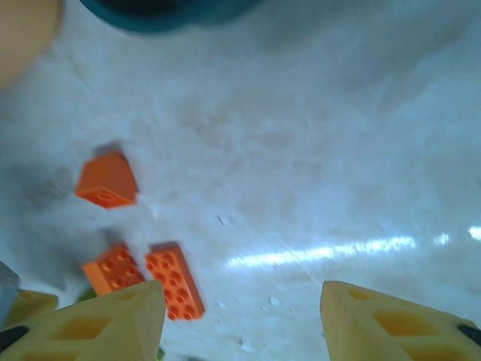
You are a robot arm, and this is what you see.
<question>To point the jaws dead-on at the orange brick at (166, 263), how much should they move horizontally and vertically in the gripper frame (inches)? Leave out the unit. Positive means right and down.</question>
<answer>(-2.3, 3.4)</answer>
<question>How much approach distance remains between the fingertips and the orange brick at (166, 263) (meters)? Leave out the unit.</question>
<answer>0.115</answer>
